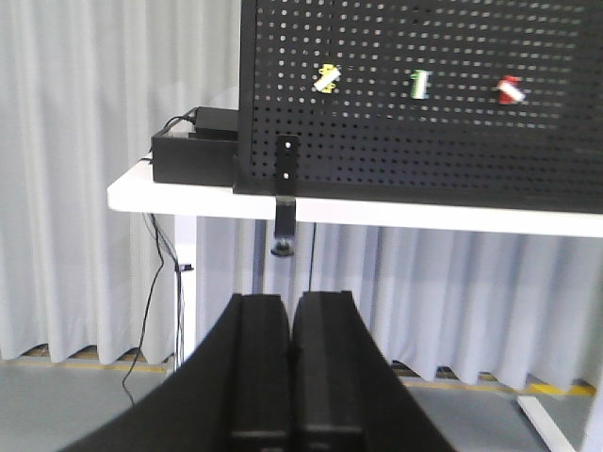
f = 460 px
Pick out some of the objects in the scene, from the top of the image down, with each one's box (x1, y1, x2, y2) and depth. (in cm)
black pegboard: [236, 0, 603, 212], 66.8 cm
white curtain: [0, 0, 603, 388], 131.1 cm
yellow object: [314, 64, 341, 93], 63.5 cm
green and white object: [411, 70, 430, 100], 63.8 cm
red and white object: [497, 75, 526, 105], 64.7 cm
black box: [152, 107, 237, 186], 71.0 cm

